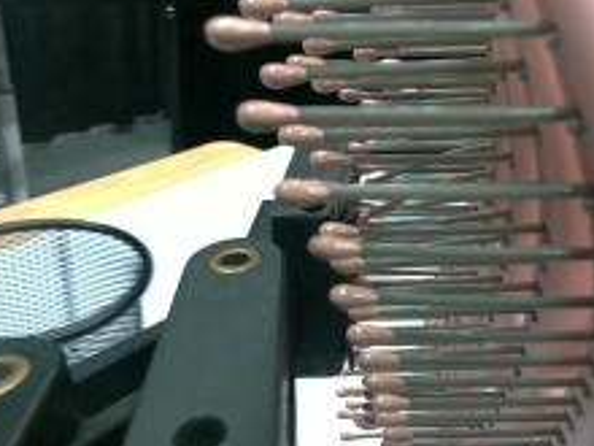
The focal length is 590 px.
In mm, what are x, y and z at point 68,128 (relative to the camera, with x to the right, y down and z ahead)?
(-851, -365, 2399)

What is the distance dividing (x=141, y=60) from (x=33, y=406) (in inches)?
102.82

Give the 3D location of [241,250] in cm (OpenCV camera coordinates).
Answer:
(-0.7, 0.4, 8.1)

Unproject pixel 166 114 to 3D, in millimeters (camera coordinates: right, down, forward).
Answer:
(-560, -479, 2697)

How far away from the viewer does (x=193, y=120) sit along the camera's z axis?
1580 mm

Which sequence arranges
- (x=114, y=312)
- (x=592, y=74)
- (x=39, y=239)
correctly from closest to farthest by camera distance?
(x=592, y=74) → (x=114, y=312) → (x=39, y=239)

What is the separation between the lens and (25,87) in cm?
222.2

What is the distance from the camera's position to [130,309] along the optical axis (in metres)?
0.227

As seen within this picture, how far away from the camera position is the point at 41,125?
2321 millimetres

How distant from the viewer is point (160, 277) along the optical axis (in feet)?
1.378

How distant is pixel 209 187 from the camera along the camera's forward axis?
0.554 metres

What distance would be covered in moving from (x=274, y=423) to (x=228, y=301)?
0.020 m

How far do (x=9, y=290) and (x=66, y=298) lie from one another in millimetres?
23

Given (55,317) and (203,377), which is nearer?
(203,377)

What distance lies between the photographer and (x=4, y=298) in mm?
272

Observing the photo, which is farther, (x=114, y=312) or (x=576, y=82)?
(x=114, y=312)

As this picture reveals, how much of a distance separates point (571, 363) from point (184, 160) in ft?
2.052

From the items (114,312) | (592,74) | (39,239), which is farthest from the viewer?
(39,239)

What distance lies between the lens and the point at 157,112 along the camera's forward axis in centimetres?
266.5

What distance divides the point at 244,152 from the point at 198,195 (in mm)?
172

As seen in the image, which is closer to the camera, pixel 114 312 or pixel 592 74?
pixel 592 74

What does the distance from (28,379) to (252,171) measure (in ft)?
1.749

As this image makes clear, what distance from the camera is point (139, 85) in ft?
8.357
